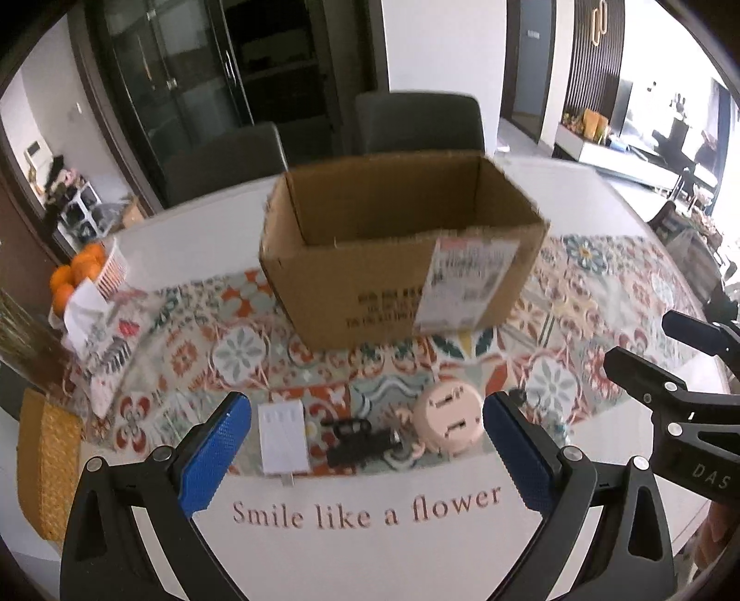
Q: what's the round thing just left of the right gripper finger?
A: a round pink object with dark slots
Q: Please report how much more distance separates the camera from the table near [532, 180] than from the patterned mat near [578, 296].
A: 16.8 cm.
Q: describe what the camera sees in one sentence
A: A gripper with blue-padded fingers is over a white table with a patterned runner, an open cardboard box, a few small items including a round pink one, and a basket of oranges off to the left.
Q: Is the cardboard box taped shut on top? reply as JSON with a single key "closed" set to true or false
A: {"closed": false}
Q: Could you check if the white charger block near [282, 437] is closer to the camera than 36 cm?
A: Yes.
